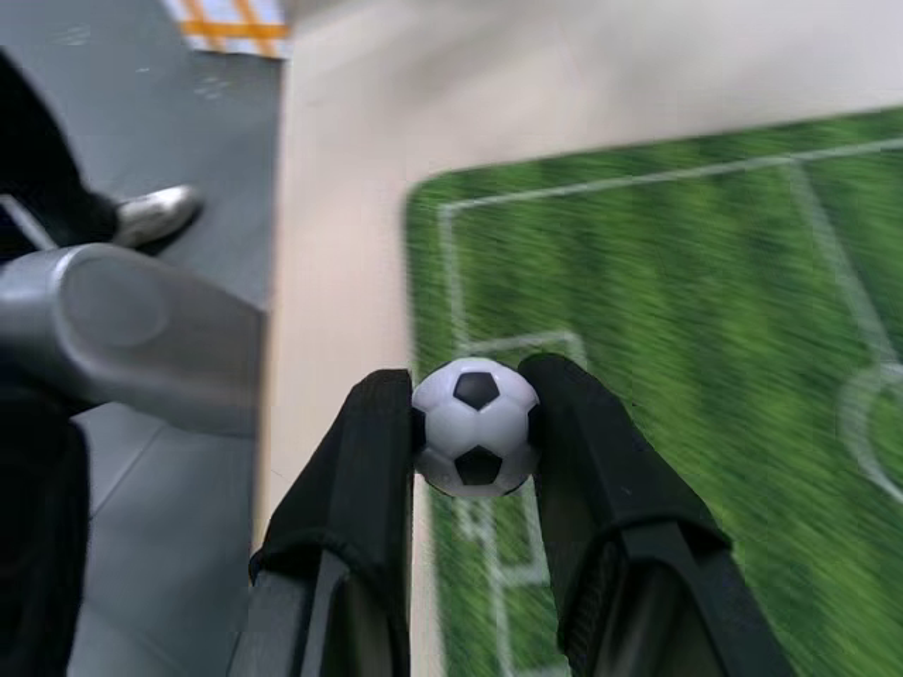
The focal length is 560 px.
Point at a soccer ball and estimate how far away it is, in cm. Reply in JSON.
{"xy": [474, 405], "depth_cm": 8.3}
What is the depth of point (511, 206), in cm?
17.4
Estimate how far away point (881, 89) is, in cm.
17.6
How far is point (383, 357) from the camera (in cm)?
16.3
